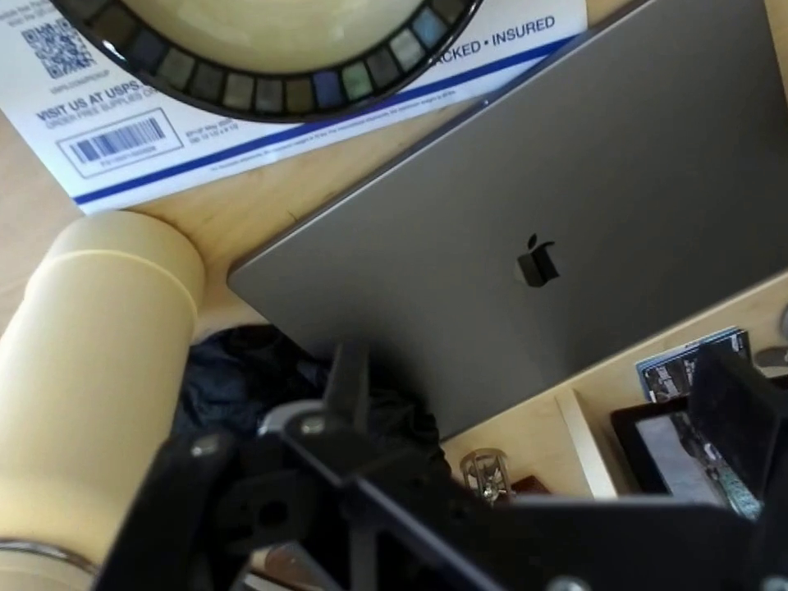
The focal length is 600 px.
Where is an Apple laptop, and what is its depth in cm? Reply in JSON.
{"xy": [559, 180], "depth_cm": 38.3}
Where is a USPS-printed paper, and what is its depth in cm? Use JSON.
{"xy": [123, 148], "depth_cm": 33.3}
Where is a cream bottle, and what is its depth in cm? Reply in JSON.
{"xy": [99, 369], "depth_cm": 26.9}
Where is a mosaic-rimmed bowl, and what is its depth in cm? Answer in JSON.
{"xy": [270, 61], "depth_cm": 30.2}
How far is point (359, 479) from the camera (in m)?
0.093
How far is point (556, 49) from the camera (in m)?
0.334
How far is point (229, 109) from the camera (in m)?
0.277
